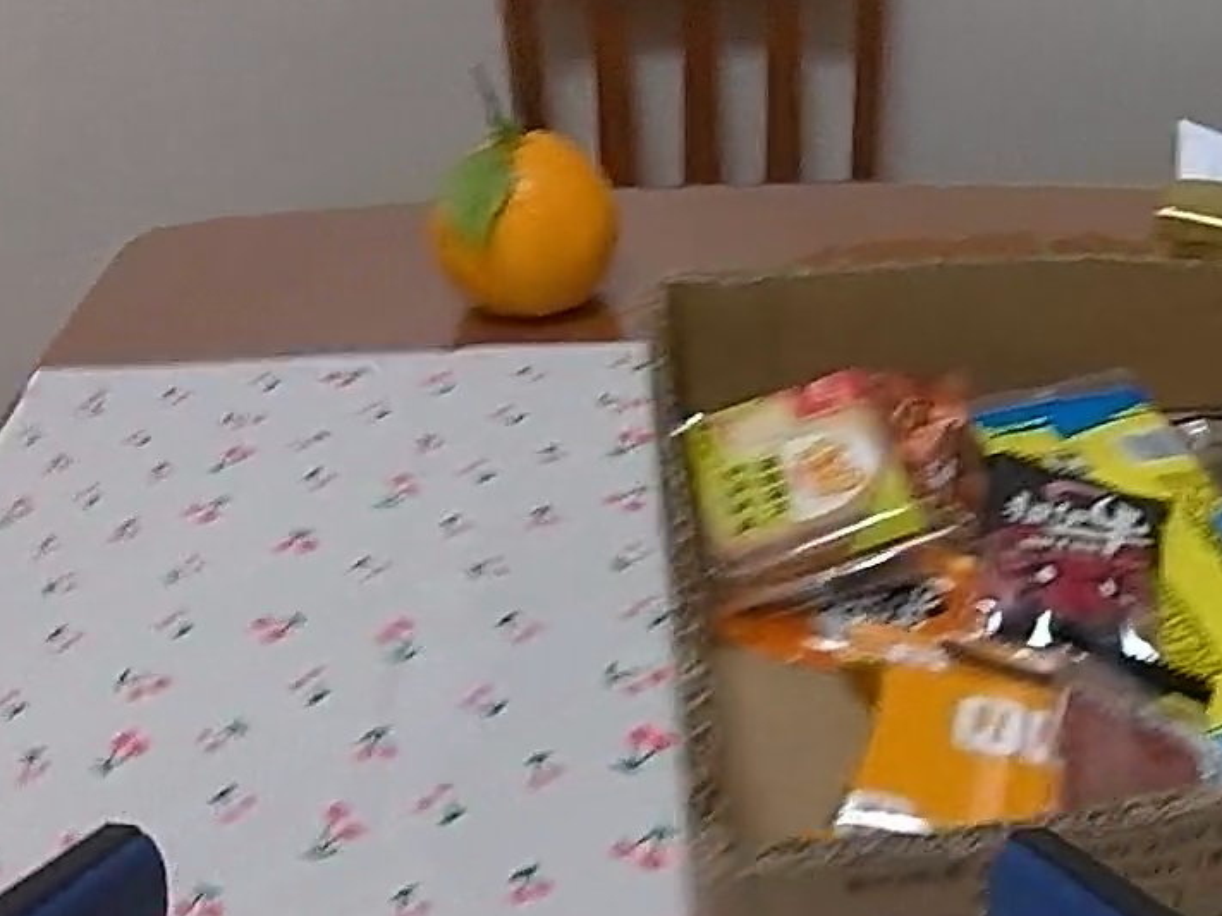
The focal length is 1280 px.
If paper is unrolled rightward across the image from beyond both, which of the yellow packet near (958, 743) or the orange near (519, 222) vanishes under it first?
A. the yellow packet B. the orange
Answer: B
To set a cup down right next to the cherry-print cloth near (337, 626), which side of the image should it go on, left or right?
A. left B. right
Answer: A
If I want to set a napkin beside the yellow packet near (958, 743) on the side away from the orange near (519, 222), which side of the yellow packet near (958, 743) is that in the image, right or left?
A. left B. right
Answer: B
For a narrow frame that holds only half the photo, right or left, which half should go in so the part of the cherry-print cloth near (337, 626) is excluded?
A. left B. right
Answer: B
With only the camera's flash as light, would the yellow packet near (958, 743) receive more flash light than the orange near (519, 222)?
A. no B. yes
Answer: B
